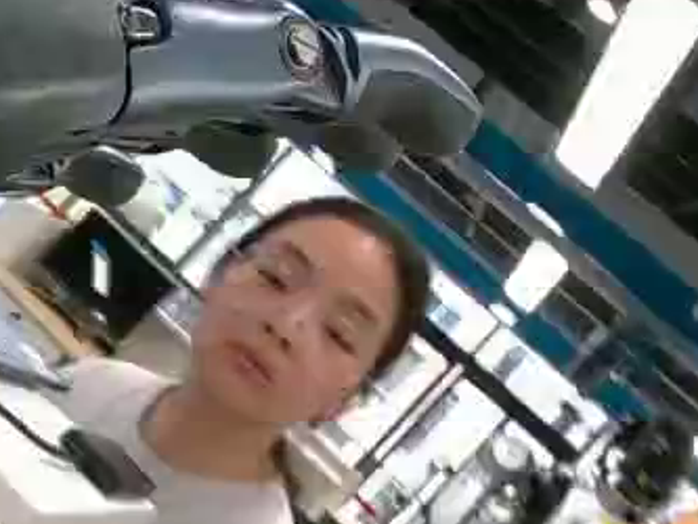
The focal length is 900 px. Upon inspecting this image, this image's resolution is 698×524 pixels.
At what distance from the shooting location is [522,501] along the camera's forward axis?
2039 mm

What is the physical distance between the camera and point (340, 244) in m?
0.703

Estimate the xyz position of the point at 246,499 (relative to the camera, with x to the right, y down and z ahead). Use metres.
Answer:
(-0.083, 0.192, 0.705)

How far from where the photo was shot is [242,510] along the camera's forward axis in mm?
698

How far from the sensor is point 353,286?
0.697 metres

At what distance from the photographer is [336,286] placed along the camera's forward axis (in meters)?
0.694

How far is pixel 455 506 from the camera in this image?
199.5 centimetres

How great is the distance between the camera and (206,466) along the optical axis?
71.8 cm

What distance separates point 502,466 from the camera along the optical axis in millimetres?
2023

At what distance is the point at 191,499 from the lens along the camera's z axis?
2.267 ft
